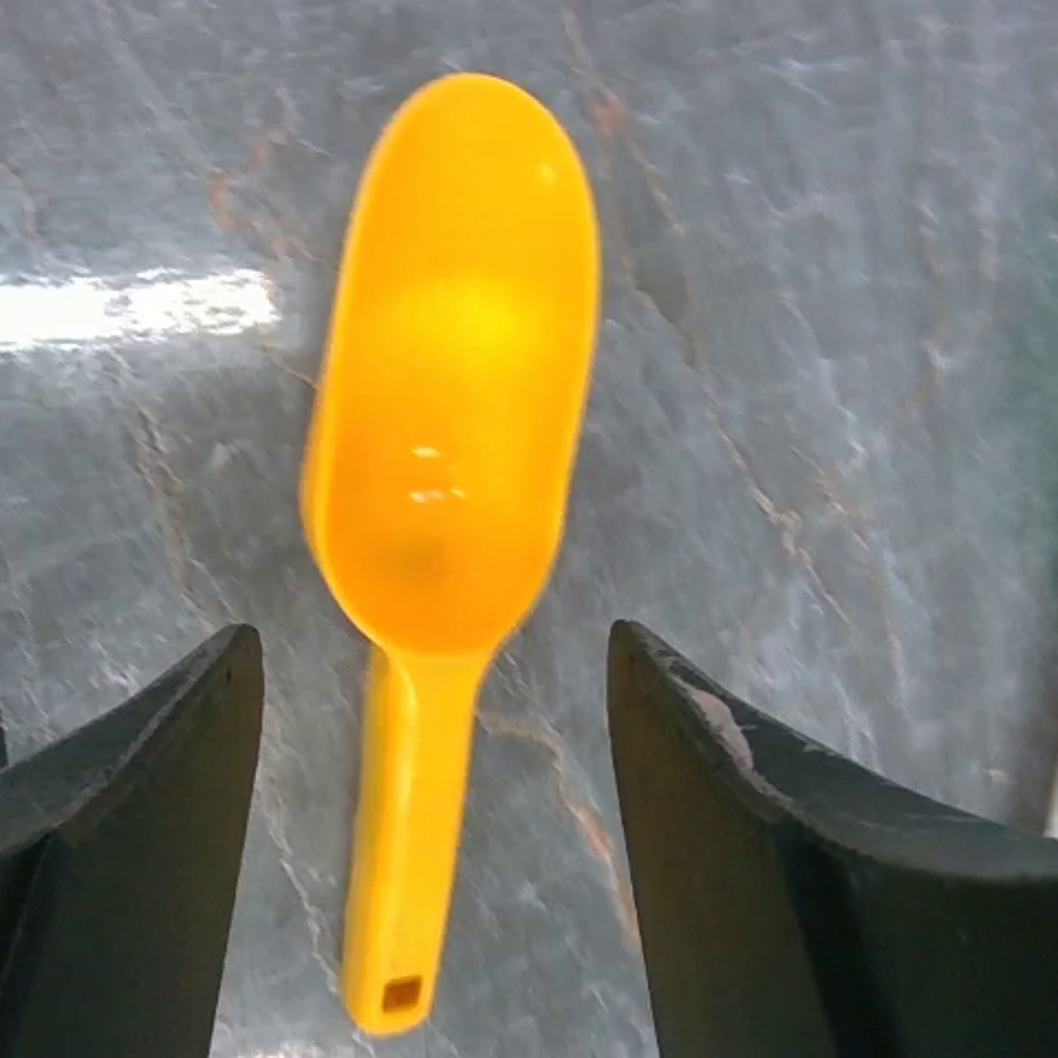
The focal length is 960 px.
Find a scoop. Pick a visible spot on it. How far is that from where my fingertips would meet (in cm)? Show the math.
Where the fingertips would meet: at (429, 651), depth ≈ 14.9 cm
Scoop: at (463, 325), depth ≈ 20.8 cm
Forward = object depth - fingertip depth = 20.8 - 14.9 = 5.9 cm
Right of the fingertips ≈ 0.7 cm
Down from the fingertips ≈ -6.4 cm
Distance = sqrt(forward^2 + right^2 + down^2) = sqrt(5.9^2 + 0.7^2 + (-6.4)^2) = 8.7 cm
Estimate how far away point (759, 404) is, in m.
0.269
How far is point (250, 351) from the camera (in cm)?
23.5
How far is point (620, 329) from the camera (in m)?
0.256
